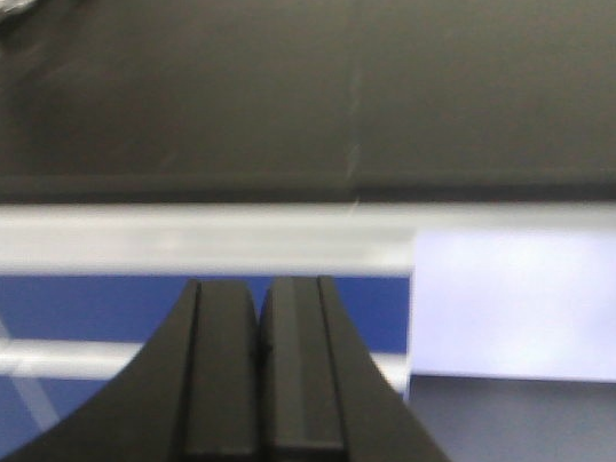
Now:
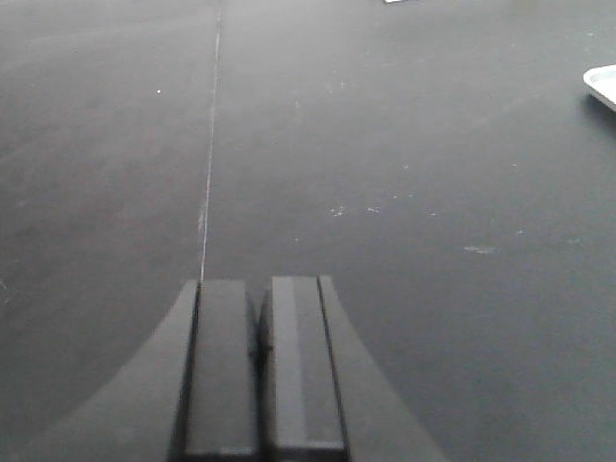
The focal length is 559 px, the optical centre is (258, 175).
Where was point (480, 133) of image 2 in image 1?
out of view
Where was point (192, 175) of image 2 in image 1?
[347, 18]
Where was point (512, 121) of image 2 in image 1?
out of view
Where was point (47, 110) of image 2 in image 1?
out of view
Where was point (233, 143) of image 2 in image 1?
[374, 3]
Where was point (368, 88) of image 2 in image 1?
out of view
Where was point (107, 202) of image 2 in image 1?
[290, 29]
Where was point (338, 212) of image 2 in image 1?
[449, 34]
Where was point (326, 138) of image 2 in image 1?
[444, 1]
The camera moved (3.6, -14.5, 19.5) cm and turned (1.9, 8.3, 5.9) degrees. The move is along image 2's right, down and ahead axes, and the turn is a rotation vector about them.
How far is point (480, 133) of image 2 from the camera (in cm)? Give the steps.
In image 1: out of view, so can't triangulate
Depth ≈ 38.2 cm
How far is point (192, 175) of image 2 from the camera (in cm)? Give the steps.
In image 1: (347, 18)
Lens distortion: small
Without the rotation = (347, 18) rotated by (-1.9, -8.3, -5.9) degrees = (250, 35)
Disparity in y = 35 − 175 = -140 px
Pixels from centre = 35 − 175 = -140 px
Depth = (focal length × move down − pixels from centre × move ahead) / disparity = (559 × (-14.5) − (-140) × 19.5) / (-140) = (-8105.5 − (-2730)) / (-140) = -5375.5 / (-140) = 38.4 cm
